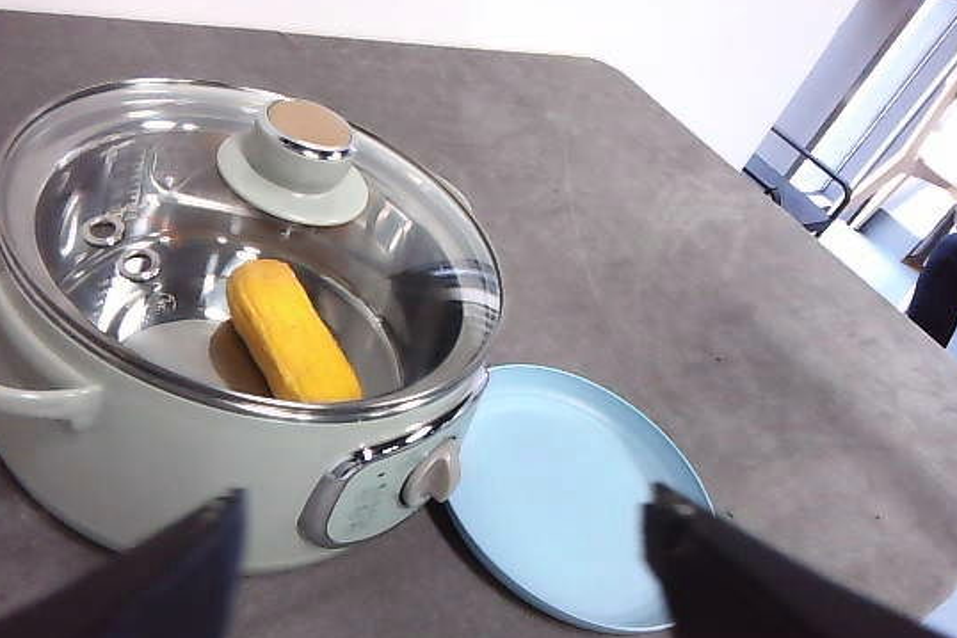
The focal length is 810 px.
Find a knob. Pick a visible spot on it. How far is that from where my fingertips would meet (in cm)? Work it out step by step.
Where the fingertips would meet: pixel (447, 512), depth ~ 13.3 cm
Knob: pixel (431, 480), depth ~ 38.6 cm
Forward = object depth - fingertip depth = 38.6 - 13.3 = 25.3 cm
Right of the fingertips ~ -0.8 cm
Down from the fingertips ~ 3.6 cm
Total distance = sqrt(forward**2 + right**2 + down**2) = sqrt(25.3**2 + (-0.8)**2 + 3.6**2) = 25.6 cm
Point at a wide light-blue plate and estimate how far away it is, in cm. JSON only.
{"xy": [562, 462], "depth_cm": 54.3}
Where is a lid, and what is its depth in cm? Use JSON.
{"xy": [143, 187], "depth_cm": 42.5}
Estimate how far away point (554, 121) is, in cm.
96.1
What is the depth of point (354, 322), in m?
0.503
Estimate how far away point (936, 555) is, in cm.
63.2
